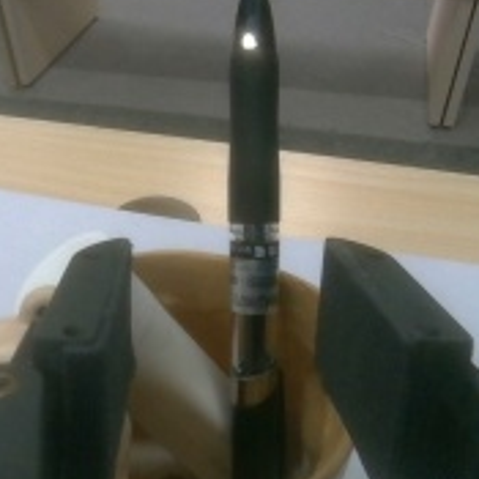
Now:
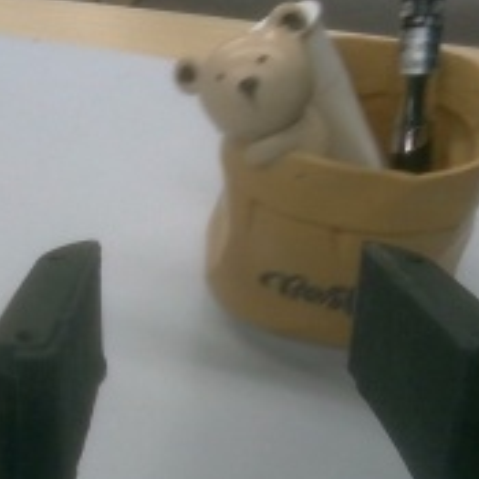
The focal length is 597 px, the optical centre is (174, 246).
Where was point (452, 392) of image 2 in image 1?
on the gripper
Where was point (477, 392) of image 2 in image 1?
on the gripper
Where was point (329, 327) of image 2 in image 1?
out of view
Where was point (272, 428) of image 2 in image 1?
out of view
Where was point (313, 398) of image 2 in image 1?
out of view
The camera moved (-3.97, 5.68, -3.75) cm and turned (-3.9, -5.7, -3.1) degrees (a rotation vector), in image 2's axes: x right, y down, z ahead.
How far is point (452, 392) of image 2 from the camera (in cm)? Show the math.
Match in image 1: it moves with the camera, so can't triangulate
Estimated depth: about 7.1 cm
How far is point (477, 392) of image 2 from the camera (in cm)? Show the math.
Match in image 1: it moves with the camera, so can't triangulate
Estimated depth: about 7.0 cm
